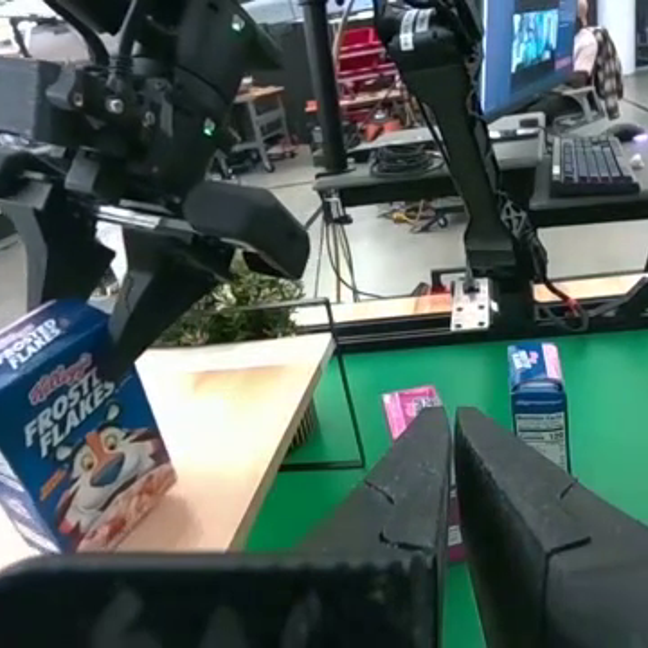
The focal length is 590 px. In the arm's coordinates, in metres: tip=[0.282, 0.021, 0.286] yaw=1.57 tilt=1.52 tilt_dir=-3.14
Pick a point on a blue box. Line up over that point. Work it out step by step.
Blue box: at (54, 425)
Going straight down, the gripper lands: below the picture
Error right in the picture: about -0.176 m
Error up in the picture: about 0.130 m
Picture right, in the arm's axes = (cos(yaw), sin(yaw)) = (cos(1.57), sin(1.57)) = (0.001, 1.000)
Picture up, in the arm's axes = (-sin(yaw), cos(yaw)) = (-1.000, 0.001)
Move = error right * picture right + error up * picture up = -0.176 * (0.001, 1.000) + 0.130 * (-1.000, 0.001) = (-0.130, -0.176) m
Target = tip + move = (0.282, 0.021) + (-0.130, -0.176) = (0.152, -0.155) m
Length of the move = sqrt((-0.130)^2 + (-0.176)^2) = 0.219 m
Lined up to begin with (within 0.02 m)? 0.219 >= 0.02, so no
